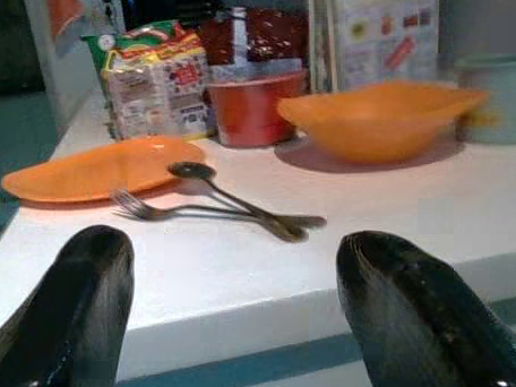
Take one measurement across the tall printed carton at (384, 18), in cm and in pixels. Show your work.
Physical size ≈ 14.5 cm
Opposite edges: (311, 18), (438, 18)
Size in pixels = 438 − 311 = 127 px
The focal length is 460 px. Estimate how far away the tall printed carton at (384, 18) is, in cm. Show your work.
Distance = focal length × physical size / size in pixels = 460 × 14.5 / 127 = 52.5 cm
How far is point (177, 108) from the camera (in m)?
0.615
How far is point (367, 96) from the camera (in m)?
0.516
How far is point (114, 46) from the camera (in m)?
0.663
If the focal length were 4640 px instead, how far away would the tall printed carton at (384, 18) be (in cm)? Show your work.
Distance = focal length × physical size / size in pixels = 4640 × 14.5 / 127 = 529.8 cm
